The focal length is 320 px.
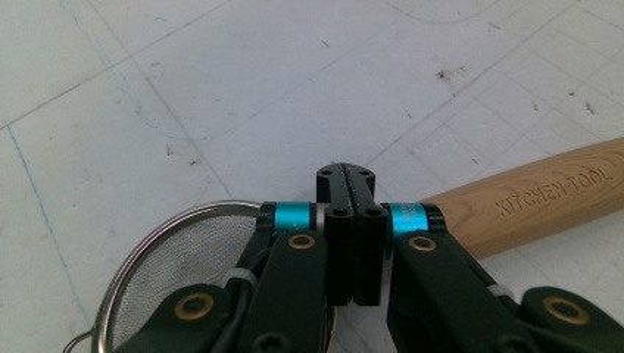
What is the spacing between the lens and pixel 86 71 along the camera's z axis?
16.2 centimetres

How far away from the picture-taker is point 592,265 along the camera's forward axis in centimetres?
10.3

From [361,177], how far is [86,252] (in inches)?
4.20

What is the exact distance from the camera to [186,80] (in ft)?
0.50

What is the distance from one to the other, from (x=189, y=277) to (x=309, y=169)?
58 millimetres

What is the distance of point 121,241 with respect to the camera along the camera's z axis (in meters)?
0.12

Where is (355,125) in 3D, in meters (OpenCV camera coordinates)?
(0.018, -0.021, 0.134)

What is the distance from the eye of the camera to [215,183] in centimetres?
12.8

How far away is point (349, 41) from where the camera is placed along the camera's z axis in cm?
15.6

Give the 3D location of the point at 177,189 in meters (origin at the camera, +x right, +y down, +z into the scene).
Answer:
(-0.054, 0.005, 0.128)

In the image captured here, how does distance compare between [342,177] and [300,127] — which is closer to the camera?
[342,177]

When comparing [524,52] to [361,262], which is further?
[524,52]

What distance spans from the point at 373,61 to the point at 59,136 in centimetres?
14.8

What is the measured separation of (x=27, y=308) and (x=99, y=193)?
45mm

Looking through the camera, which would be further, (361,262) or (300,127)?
(300,127)

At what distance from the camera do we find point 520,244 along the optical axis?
102 millimetres

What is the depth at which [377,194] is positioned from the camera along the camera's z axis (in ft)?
0.39
